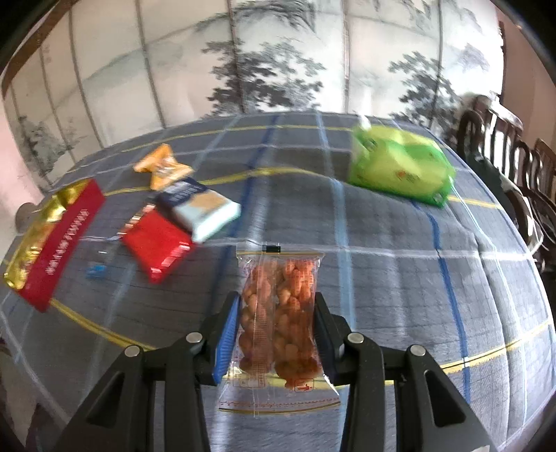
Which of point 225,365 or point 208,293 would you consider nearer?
point 225,365

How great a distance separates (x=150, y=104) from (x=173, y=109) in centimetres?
14.9

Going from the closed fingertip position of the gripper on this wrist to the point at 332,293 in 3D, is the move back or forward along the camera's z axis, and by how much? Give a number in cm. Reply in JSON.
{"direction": "forward", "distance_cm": 2.3}

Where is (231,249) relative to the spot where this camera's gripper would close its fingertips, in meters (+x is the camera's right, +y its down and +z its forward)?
(-0.038, -0.028, 0.057)

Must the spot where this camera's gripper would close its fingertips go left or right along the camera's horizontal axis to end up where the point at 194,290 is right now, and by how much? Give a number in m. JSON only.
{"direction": "left", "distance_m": 0.066}

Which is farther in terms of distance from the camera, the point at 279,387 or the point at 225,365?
the point at 279,387

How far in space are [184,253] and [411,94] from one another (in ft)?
3.878

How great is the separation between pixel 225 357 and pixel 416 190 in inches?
9.76

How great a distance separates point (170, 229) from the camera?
0.198 metres

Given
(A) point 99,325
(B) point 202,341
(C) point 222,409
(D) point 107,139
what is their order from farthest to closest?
(D) point 107,139, (A) point 99,325, (C) point 222,409, (B) point 202,341

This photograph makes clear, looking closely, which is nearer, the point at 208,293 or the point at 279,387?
the point at 279,387

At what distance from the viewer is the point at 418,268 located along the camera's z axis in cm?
15.8

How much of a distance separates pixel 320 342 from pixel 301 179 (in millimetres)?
186

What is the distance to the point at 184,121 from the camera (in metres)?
0.938

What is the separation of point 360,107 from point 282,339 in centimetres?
111.3

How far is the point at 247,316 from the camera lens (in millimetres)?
102

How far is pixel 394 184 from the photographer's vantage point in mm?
210

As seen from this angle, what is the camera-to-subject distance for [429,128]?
2.635 feet

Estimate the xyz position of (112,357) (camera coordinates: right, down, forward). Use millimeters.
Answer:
(-135, 98, 120)

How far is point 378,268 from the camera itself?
16.2 cm

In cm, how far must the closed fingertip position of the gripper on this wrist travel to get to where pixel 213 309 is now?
5.3

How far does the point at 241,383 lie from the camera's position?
0.287 feet

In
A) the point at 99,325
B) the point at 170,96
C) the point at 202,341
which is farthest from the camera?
the point at 170,96

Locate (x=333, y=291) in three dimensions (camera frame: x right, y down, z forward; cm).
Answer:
(4.5, 3.8, 15.3)

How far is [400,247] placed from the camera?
174 millimetres

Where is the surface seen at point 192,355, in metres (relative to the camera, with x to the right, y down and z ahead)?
(-0.029, 0.041, 0.064)

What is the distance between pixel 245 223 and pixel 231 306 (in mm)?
122
